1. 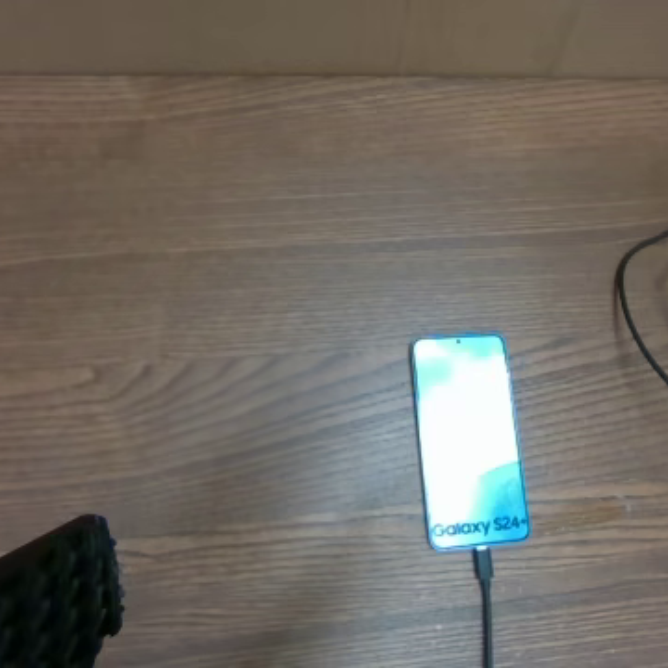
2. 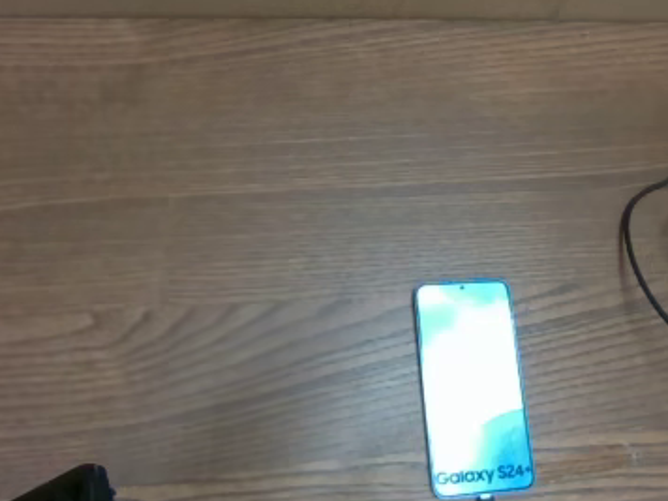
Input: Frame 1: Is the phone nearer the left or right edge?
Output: right
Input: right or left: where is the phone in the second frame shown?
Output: right
